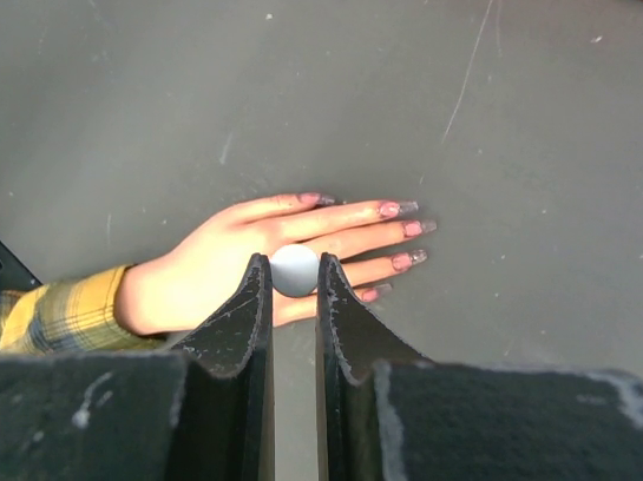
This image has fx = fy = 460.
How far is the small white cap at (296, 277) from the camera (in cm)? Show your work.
True size ≈ 1.5 cm
Edges: (292, 246), (299, 296)
Apparent size = √((299 − 292)² + (296 − 246)²) = 50 px
Depth = focal length × true size / apparent size = 460 × 1.5 / 50 = 13.8 cm
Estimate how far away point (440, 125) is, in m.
0.318
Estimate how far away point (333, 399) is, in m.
0.067
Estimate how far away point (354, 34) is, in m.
0.351
